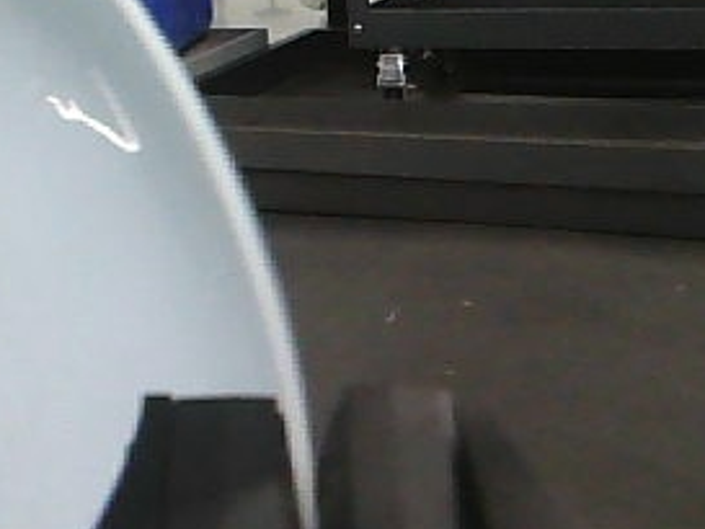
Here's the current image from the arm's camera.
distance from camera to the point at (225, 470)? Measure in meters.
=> 0.102 meters or so.
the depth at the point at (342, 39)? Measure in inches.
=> Roughly 82.1 inches.
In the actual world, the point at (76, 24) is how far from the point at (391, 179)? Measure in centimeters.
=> About 98.9 centimeters apart.
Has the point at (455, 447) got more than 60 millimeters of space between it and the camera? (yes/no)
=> Yes.
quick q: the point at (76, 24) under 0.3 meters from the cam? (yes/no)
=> Yes.
